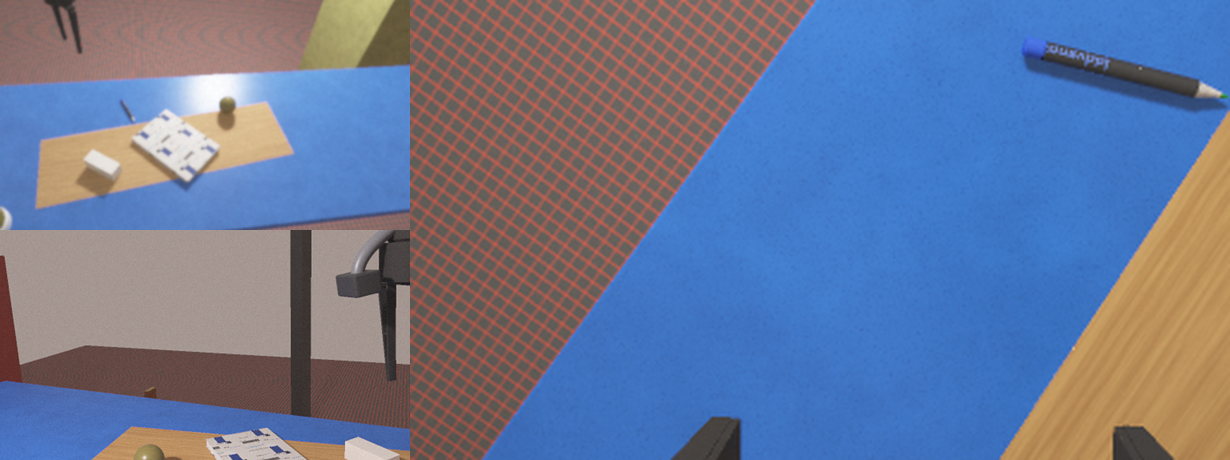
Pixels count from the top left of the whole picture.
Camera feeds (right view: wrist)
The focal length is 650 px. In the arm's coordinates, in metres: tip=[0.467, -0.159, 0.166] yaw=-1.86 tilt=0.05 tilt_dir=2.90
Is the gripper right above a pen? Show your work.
Pen: at (1116, 68)
Spot straight below the gripper: (928, 197)
Error right in the picture ≈ 0.090 m
Error up in the picture ≈ 0.068 m
Picture right, in the arm's axes = (cos(yaw), sin(yaw)) = (cos(-1.86), sin(-1.86)) = (-0.285, -0.958)
Picture up, in the arm's axes = (-sin(yaw), cos(yaw)) = (0.958, -0.285)
Move = error right * picture right + error up * picture up = 0.090 * (-0.285, -0.958) + 0.068 * (0.958, -0.285) = (0.039, -0.106) m
New position = tip + move = (0.467, -0.159) + (0.039, -0.106) = (0.506, -0.265) m
Length of the move = sqrt(0.039^2 + (-0.106)^2) = 0.113 m
Lined up (within 0.02 m)? 0.113 >= 0.02, so no
